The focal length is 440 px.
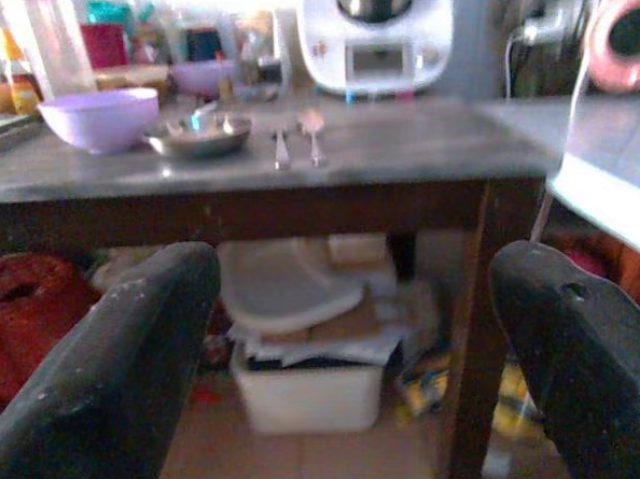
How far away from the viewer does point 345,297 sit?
88.4 cm

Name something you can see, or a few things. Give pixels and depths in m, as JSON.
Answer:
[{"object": "bowl", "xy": [97, 116], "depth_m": 0.523}]

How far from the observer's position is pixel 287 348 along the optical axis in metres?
0.877

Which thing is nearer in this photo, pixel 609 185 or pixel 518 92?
pixel 609 185

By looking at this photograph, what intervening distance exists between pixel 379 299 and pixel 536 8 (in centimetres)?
64.8

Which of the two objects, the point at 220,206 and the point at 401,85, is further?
the point at 401,85

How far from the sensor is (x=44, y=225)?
503mm

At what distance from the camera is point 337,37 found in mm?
825

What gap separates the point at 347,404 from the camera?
3.011ft

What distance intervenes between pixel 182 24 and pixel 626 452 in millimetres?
1107

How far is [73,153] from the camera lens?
0.574 m

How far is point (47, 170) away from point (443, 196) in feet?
1.483

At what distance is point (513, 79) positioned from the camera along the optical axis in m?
0.939

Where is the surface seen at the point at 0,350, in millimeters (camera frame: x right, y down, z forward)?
(-455, 158, 630)

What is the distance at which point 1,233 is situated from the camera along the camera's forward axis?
50.8 centimetres

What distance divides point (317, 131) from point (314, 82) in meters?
0.482

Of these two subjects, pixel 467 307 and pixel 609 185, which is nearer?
pixel 609 185

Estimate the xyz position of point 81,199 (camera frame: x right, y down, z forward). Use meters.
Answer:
(-0.263, -0.044, 0.486)
